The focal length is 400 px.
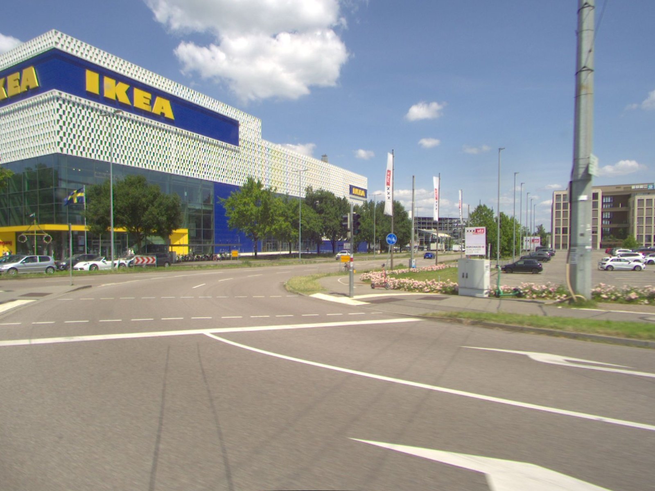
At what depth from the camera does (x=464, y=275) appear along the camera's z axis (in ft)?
52.1

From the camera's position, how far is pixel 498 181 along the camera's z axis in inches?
1836

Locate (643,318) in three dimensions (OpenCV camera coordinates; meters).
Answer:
(7.13, 1.58, 9.43)

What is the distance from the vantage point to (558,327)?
819 centimetres

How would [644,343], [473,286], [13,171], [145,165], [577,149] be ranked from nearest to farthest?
[644,343], [577,149], [473,286], [13,171], [145,165]

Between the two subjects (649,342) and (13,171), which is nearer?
(649,342)

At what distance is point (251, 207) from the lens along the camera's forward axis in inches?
2647

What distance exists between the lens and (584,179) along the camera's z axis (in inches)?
432

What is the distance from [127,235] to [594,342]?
6209 cm

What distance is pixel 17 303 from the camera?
41.4 feet

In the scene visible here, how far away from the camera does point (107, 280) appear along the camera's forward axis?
24268 millimetres

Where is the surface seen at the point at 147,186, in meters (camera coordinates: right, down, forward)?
(-23.93, -7.58, 52.52)

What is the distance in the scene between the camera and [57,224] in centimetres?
5659

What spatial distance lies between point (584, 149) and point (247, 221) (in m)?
65.1

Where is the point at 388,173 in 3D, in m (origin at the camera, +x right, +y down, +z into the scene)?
(5.23, -6.05, 35.38)

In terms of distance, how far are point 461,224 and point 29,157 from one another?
6784 cm

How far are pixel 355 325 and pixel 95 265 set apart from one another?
30.0 m

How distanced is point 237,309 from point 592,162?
1032cm

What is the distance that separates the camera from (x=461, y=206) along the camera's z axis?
209ft

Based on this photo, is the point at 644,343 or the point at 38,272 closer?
the point at 644,343

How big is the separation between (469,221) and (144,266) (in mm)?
59377

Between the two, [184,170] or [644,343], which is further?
[184,170]

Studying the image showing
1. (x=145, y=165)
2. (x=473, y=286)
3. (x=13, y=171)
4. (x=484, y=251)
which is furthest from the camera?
(x=145, y=165)
